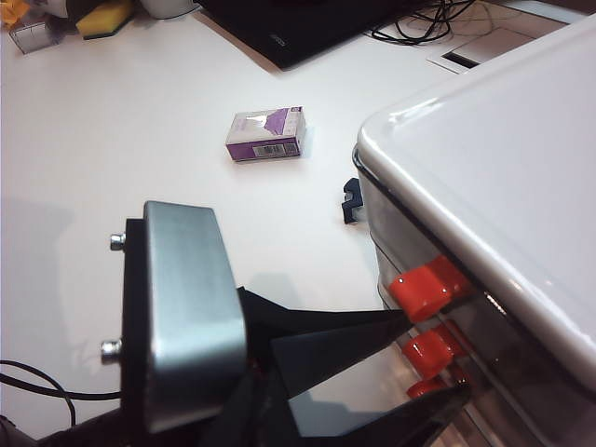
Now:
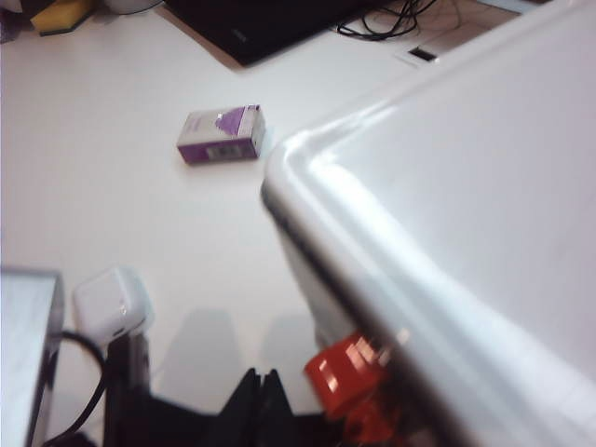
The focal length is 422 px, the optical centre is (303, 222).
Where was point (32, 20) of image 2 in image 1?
[77, 24]
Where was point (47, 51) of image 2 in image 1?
[91, 54]
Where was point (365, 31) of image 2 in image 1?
[399, 35]
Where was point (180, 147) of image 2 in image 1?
[228, 145]
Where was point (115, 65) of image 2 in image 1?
[159, 68]
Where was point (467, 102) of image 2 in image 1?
[523, 106]
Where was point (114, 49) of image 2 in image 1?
[156, 53]
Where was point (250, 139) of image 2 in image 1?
[294, 138]
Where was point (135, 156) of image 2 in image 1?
[184, 154]
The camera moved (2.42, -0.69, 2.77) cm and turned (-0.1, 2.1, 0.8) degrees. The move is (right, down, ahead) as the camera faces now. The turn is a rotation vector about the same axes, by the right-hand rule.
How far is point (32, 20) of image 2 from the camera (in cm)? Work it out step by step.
Match in image 1: (77, 24)
Lens distortion: small
Corrected for the turn = (77, 24) rotated by (0.1, -2.1, -0.8) degrees = (54, 22)
Disparity in x = 54 - 32 = 22 px
Pixels from centre = 54 - 303 = -249 px
Depth = (focal length × move right - pixels from centre × move ahead) / disparity = (422 × 2.42 - (-249) × 2.77) / 22 = (1021.24 - (-689.73)) / 22 = 1710.97 / 22 = 77.8 cm
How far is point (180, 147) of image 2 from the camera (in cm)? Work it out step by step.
Match in image 1: (228, 145)
Lens distortion: small
Corrected for the turn = (228, 145) rotated by (0.1, -2.1, -0.8) degrees = (211, 145)
Disparity in x = 211 - 180 = 31 px
Pixels from centre = 211 - 303 = -92 px
Depth = (focal length × move right - pixels from centre × move ahead) / disparity = (422 × 2.42 - (-92) × 2.77) / 31 = (1021.24 - (-254.84)) / 31 = 1276.08 / 31 = 41.2 cm
